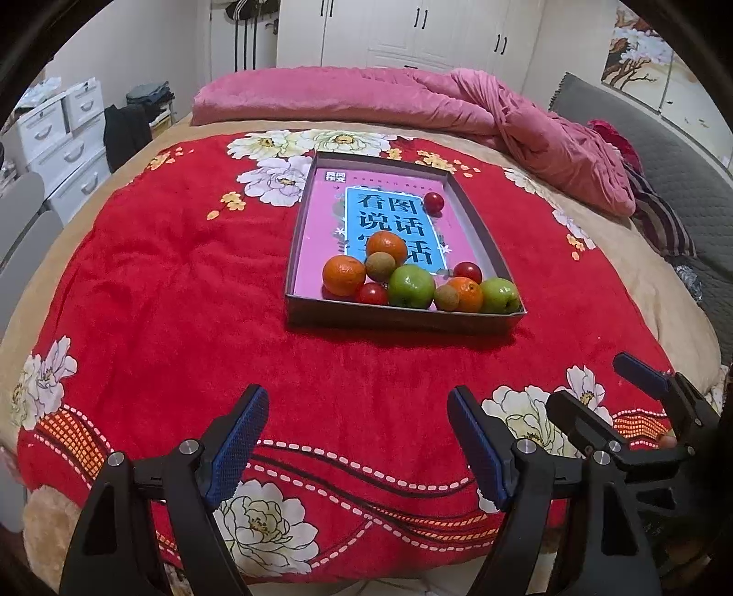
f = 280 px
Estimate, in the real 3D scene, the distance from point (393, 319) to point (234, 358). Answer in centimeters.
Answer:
13.6 centimeters
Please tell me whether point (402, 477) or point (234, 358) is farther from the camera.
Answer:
Point (234, 358)
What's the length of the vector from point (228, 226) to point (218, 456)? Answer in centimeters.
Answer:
29.5 centimeters
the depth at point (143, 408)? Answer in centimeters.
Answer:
16.8 centimeters
